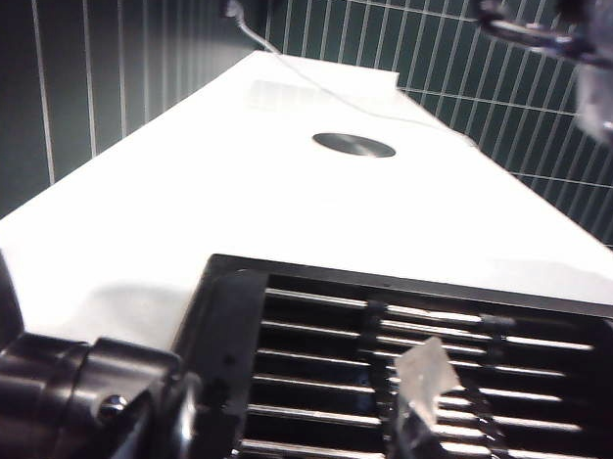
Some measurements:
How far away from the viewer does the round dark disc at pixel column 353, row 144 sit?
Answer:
88.0 cm
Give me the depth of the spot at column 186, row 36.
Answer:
71.2 cm
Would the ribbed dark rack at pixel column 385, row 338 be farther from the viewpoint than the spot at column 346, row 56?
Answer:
No
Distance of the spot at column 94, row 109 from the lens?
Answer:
41.3 cm
